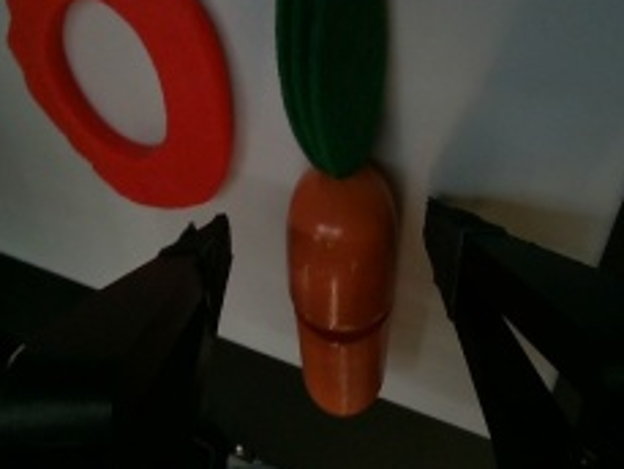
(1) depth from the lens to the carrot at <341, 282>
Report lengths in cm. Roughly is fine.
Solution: In this image, the depth of the carrot at <341, 282> is roughly 14 cm.
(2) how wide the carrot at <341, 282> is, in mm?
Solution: Width-wise, the carrot at <341, 282> comes in at 35 mm.
